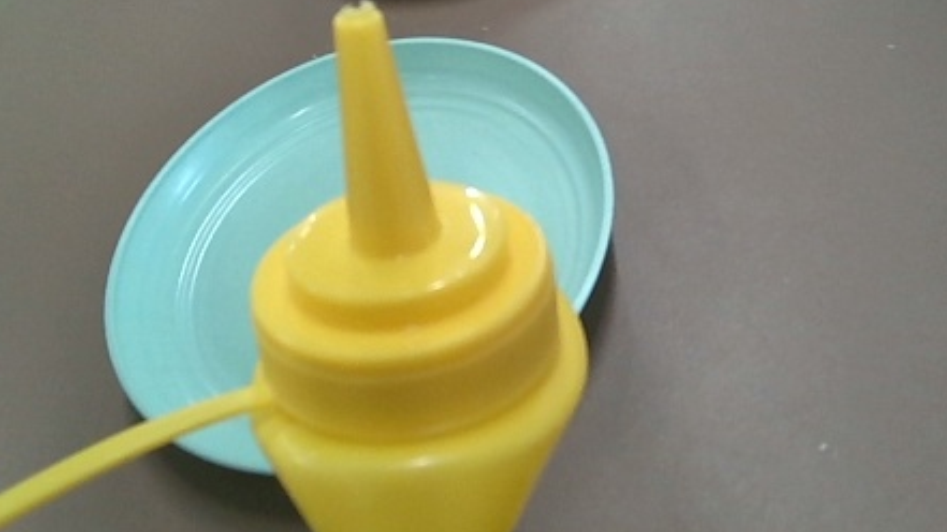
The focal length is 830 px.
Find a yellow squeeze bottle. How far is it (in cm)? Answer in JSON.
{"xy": [424, 361], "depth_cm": 9.8}
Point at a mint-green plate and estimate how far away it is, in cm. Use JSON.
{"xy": [501, 129], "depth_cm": 34.8}
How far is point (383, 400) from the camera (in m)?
0.10
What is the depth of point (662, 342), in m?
0.28
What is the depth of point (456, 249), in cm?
10.5
